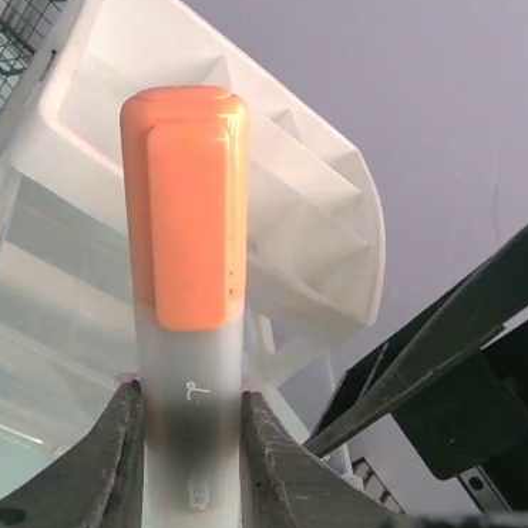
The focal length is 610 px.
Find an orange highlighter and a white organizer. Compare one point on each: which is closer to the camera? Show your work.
Orange highlighter: at (181, 121), depth ≈ 10.6 cm
White organizer: at (47, 323), depth ≈ 34.8 cm
Compare the depths: 10.6 < 34.8
Closer to the camera: orange highlighter
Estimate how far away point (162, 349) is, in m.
0.127
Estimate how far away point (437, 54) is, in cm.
60.2
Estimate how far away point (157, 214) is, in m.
0.112
